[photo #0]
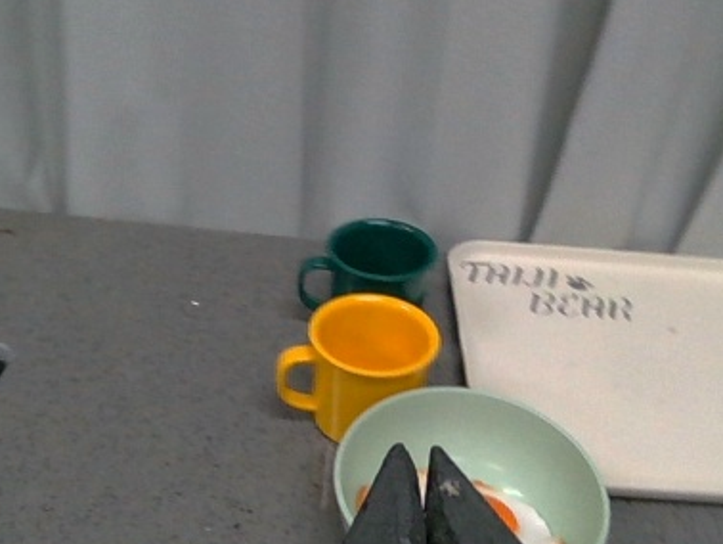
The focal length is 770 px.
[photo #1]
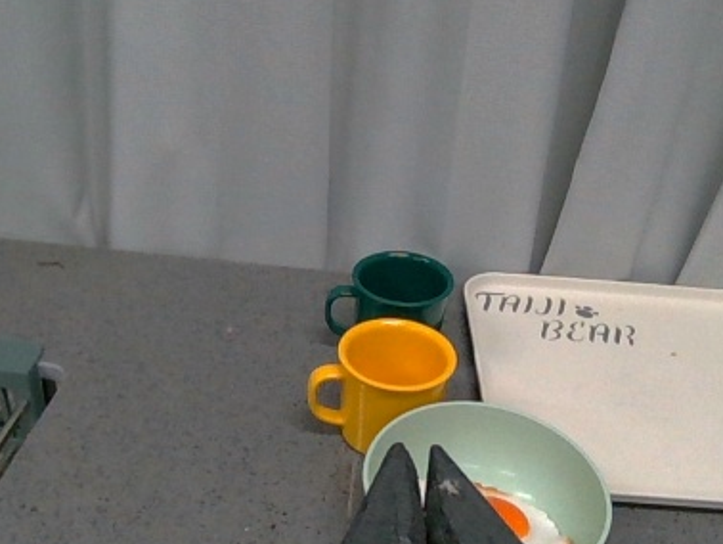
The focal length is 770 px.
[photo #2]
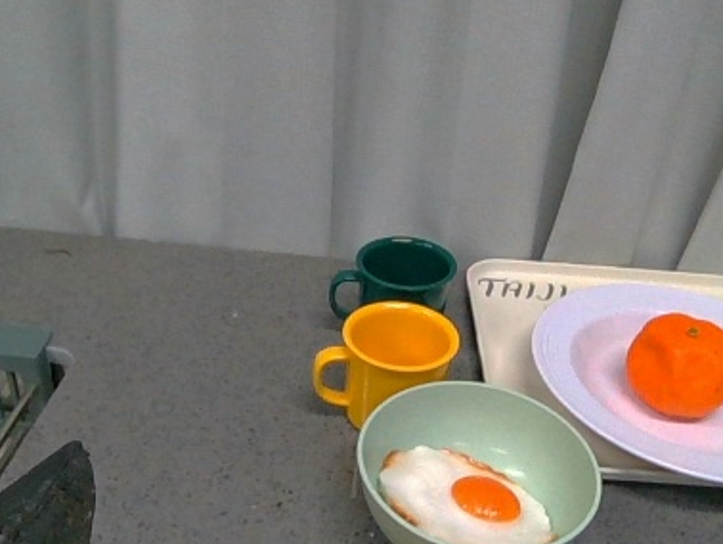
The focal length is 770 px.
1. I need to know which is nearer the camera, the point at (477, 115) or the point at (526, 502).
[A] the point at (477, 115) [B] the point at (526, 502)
B
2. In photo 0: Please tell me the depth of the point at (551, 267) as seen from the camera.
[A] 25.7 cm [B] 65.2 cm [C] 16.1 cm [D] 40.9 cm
B
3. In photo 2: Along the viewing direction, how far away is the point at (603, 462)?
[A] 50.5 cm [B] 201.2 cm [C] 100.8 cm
A
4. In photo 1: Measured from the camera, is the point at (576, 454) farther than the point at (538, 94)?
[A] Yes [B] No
B
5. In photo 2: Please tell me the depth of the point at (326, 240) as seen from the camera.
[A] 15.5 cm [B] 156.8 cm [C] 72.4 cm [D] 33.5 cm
C
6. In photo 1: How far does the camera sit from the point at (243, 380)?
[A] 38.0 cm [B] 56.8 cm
B
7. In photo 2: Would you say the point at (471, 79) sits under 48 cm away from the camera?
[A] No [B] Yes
A
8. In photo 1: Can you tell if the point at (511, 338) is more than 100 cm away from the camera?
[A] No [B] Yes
A
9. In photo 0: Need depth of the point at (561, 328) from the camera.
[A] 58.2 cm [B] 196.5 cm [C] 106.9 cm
A
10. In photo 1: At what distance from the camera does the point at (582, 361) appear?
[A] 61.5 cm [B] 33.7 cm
A
